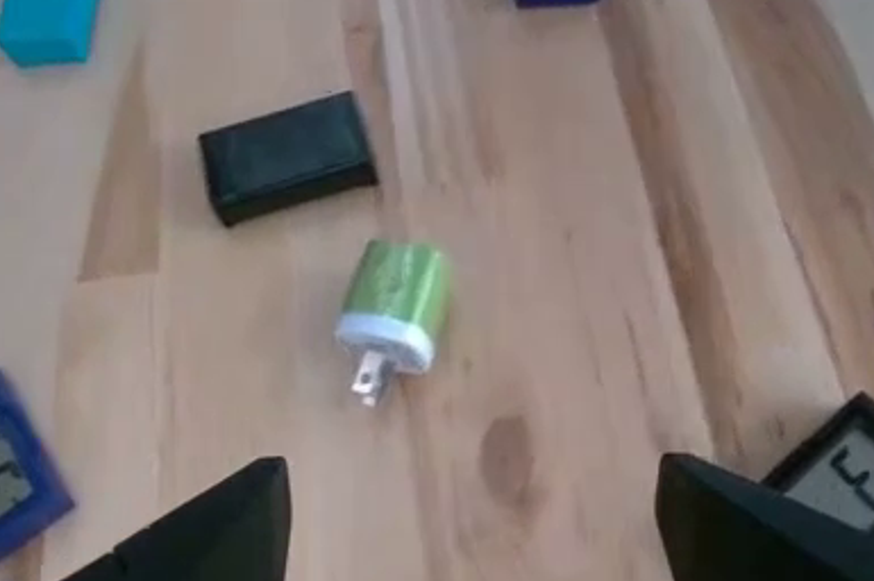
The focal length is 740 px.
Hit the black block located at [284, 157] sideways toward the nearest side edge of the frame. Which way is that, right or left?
left
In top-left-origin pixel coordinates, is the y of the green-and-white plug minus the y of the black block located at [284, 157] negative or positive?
positive
